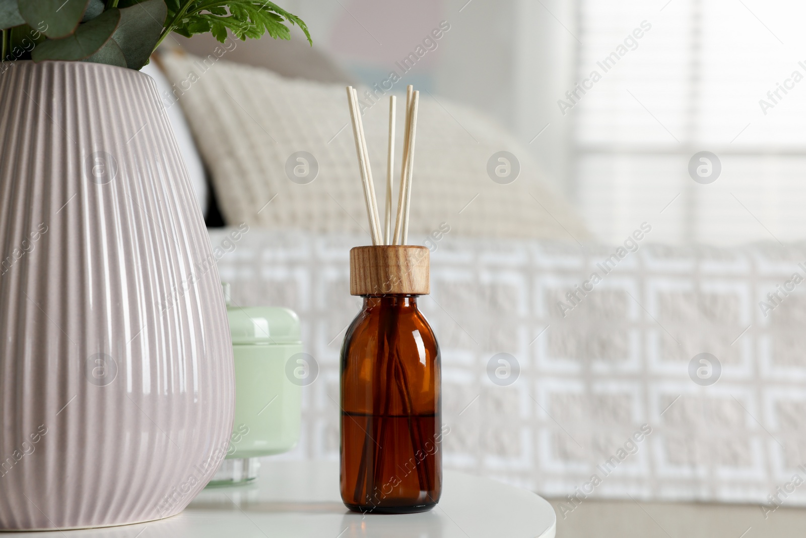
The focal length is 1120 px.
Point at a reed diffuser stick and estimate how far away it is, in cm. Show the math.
Position in the image: (403, 166)
Edges: (397, 243), (409, 84)
Size in pixels = √((409 - 397)² + (243 - 84)²) = 159 px
True size ≈ 8.7 cm
Depth = focal length × true size / size in pixels = 1120 × 8.7 / 159 = 61.3 cm
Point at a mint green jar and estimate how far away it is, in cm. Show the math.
Position in the image: (263, 387)
Edges: (253, 477), (269, 306)
Size in pixels = √((269 - 253)² + (477 - 306)²) = 172 px
True size ≈ 10.4 cm
Depth = focal length × true size / size in pixels = 1120 × 10.4 / 172 = 67.7 cm
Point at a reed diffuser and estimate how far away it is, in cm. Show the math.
Position in the image: (389, 353)
Edges: (392, 98), (392, 512)
Size in pixels = 512 - 98 = 414 px
True size ≈ 21.7 cm
Depth = focal length × true size / size in pixels = 1120 × 21.7 / 414 = 58.7 cm
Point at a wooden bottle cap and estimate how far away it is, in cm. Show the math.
Position in the image: (389, 270)
Edges: (350, 270), (428, 270)
Size in pixels = 428 - 350 = 78 px
True size ≈ 4.1 cm
Depth = focal length × true size / size in pixels = 1120 × 4.1 / 78 = 58.9 cm
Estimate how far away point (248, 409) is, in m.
0.674
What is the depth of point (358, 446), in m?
0.590
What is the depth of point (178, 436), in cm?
54.7
